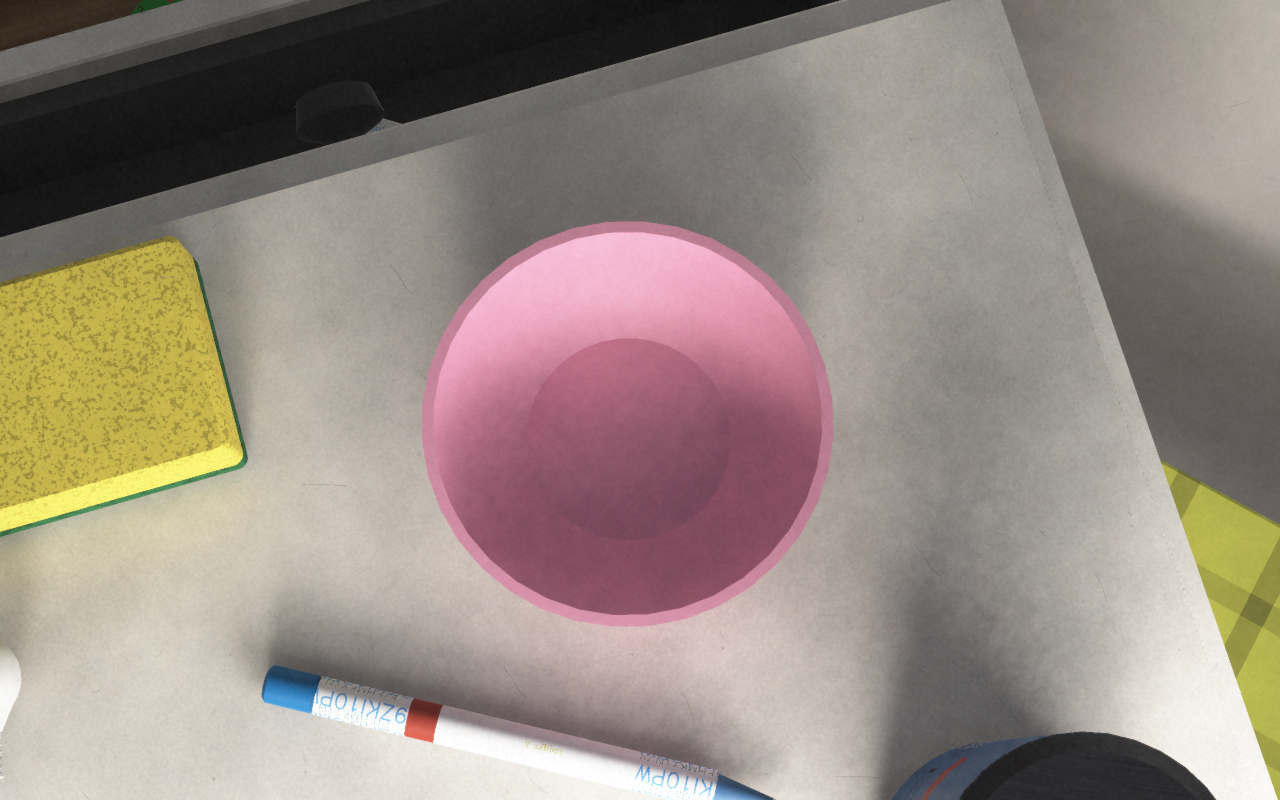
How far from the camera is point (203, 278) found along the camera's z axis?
1.872 ft

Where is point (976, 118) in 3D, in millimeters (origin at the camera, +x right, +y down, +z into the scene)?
(95, -80, 579)

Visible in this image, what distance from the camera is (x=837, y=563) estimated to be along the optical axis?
55.6 centimetres

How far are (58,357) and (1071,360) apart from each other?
274 mm

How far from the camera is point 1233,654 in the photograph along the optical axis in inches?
39.38

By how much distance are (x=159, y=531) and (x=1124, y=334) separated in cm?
98.2

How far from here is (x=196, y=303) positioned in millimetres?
546

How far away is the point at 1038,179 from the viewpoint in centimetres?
57.5

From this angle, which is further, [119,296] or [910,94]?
[910,94]

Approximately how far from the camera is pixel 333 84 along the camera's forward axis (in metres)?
0.618

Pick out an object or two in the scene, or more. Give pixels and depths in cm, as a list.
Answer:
- bowl (627, 424): 55.9 cm

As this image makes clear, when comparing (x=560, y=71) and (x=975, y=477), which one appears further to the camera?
(x=560, y=71)

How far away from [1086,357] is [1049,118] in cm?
60.6

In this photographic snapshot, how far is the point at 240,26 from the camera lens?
0.693 m

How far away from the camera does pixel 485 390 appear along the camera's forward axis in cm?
55.0

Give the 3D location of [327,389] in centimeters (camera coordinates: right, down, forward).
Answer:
(-8.6, -0.3, 56.5)

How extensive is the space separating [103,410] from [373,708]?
0.347 ft

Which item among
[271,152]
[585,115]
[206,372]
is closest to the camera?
[206,372]
